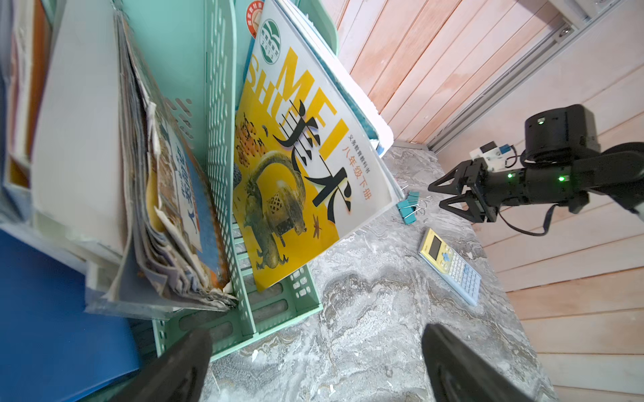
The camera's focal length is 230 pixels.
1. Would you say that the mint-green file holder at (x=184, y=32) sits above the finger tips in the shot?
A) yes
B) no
A
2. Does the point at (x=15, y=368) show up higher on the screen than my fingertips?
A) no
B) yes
A
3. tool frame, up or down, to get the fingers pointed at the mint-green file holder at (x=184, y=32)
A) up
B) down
A
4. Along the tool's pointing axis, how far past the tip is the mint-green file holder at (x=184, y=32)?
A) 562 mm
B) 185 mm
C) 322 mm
B
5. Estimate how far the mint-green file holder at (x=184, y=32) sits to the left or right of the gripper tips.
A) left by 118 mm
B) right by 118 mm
A
